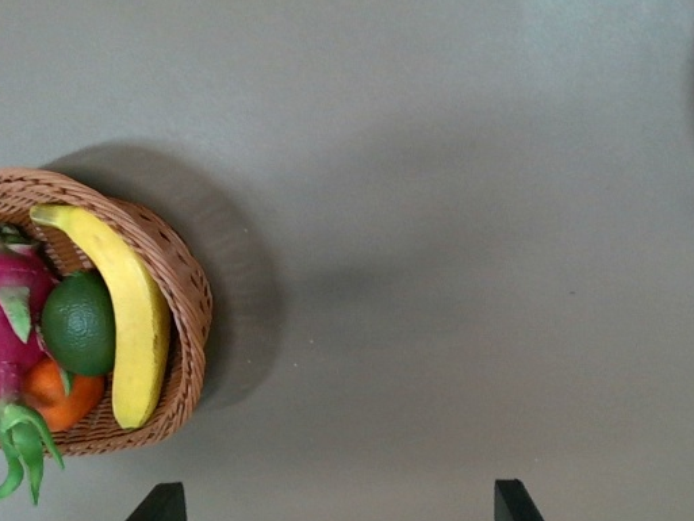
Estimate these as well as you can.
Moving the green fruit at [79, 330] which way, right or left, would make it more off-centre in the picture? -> Left.
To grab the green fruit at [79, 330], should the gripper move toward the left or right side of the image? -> Left.
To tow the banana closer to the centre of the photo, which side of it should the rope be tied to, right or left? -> Right.
